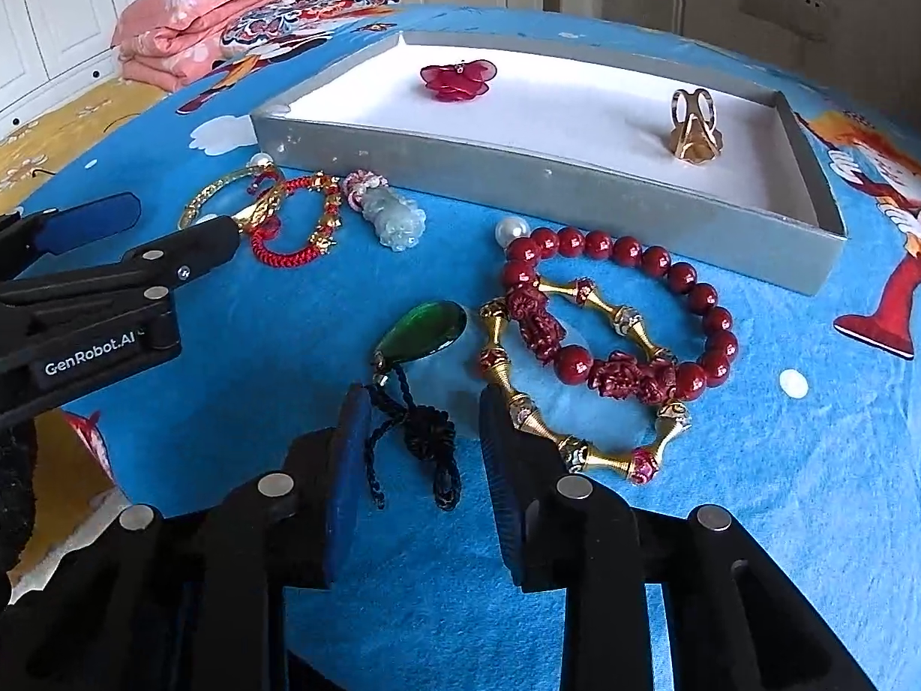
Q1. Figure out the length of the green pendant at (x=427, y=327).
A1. 3.5 centimeters

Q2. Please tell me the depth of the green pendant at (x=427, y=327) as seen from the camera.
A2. 15.2 centimeters

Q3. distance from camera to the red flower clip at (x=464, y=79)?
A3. 27.1 centimeters

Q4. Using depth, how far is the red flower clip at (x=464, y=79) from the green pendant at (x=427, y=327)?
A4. 18.8 centimeters

